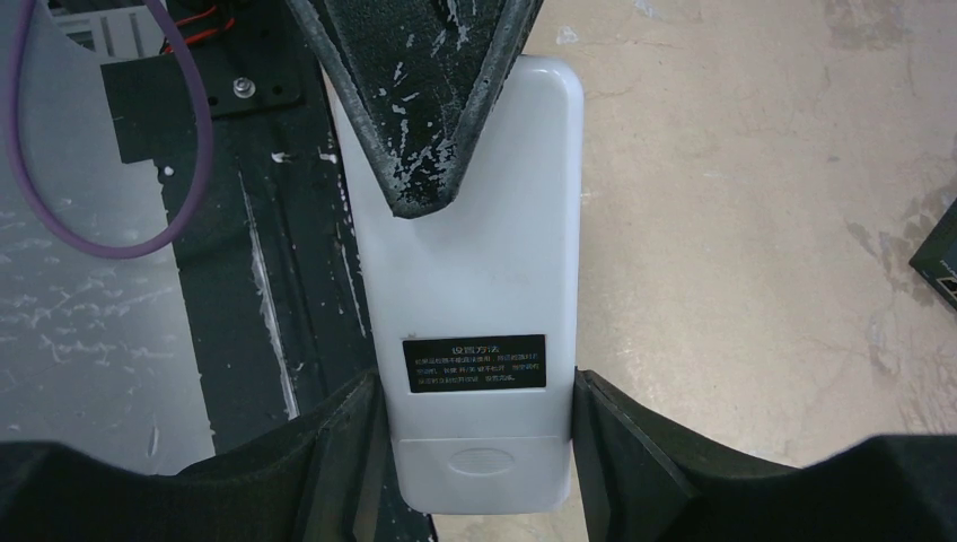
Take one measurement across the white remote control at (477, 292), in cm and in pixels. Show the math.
True size ≈ 5.1 cm
Edges: (370, 311), (576, 276)
Size in the image = sqrt((576 - 370)^2 + (311 - 276)^2) = 209 px
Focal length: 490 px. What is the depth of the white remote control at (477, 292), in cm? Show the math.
Depth = focal length * true size / size in the image = 490 * 5.1 / 209 = 12.0 cm
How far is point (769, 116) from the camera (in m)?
0.381
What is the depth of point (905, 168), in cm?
39.4
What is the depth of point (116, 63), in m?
0.307
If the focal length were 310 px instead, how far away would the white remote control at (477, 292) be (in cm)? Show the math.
Depth = focal length * true size / size in the image = 310 * 5.1 / 209 = 7.6 cm
